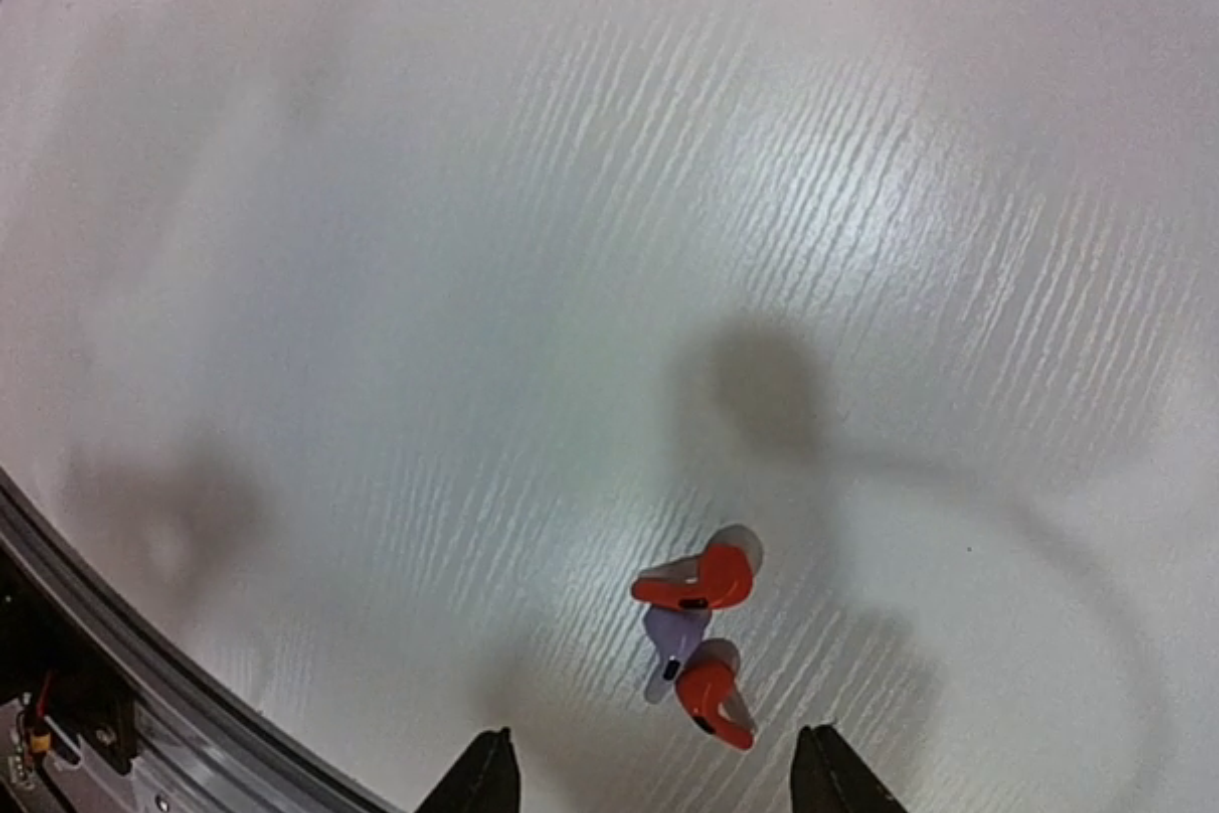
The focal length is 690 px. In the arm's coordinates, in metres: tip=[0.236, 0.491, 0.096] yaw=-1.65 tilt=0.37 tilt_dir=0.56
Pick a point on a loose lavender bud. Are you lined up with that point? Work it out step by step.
Loose lavender bud: at (668, 644)
Spot straight below the gripper: (721, 580)
Error right in the image ≈ -0.014 m
Error up in the image ≈ -0.019 m
Image right, in the arm's axes = (cos(yaw), sin(yaw)) = (cos(-1.65), sin(-1.65)) = (-0.079, -0.997)
Image up, in the arm's axes = (-sin(yaw), cos(yaw)) = (0.997, -0.079)
Move = error right × image right + error up × image up = -0.014 × (-0.079, -0.997) + (-0.019) × (0.997, -0.079) = (-0.018, 0.015) m
New position = tip + move = (0.236, 0.491) + (-0.018, 0.015) = (0.218, 0.506) m
Length of the move = √((-0.018)² + 0.015²) = 0.023 m
Lined up (within 0.02 m)? 0.023 ≥ 0.02, so no
